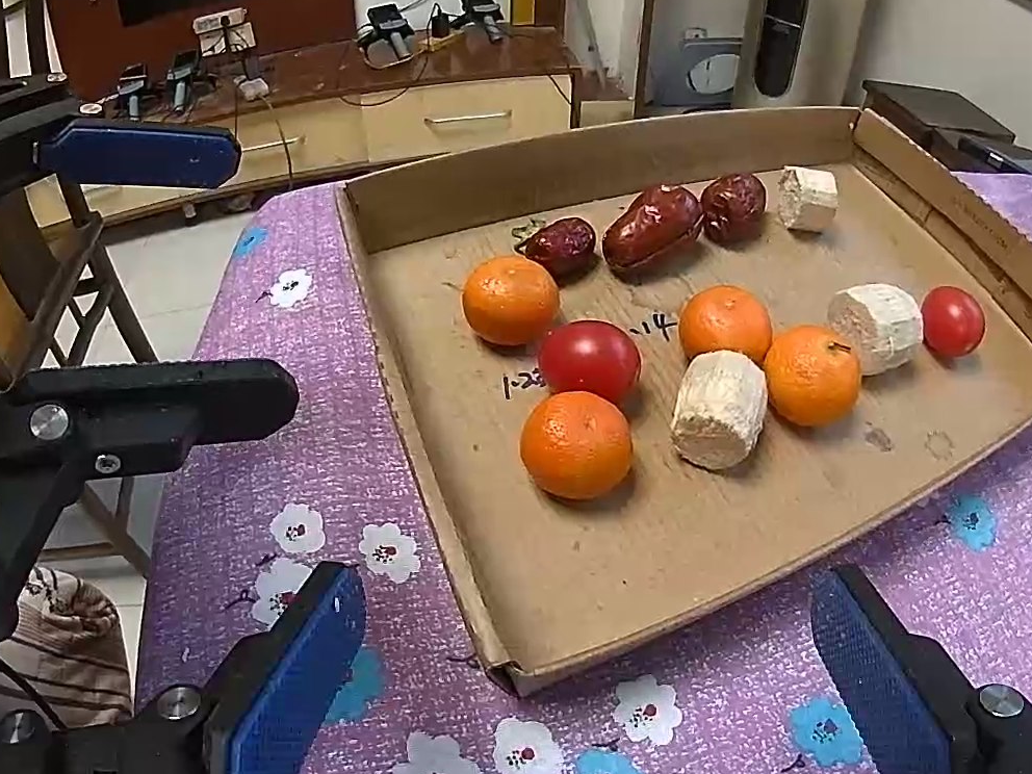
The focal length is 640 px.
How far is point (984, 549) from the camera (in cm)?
19.6
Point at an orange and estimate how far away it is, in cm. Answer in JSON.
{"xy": [576, 436], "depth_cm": 18.1}
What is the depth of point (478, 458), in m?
0.20
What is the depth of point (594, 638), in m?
0.17
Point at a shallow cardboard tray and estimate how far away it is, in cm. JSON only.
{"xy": [559, 587], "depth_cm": 18.0}
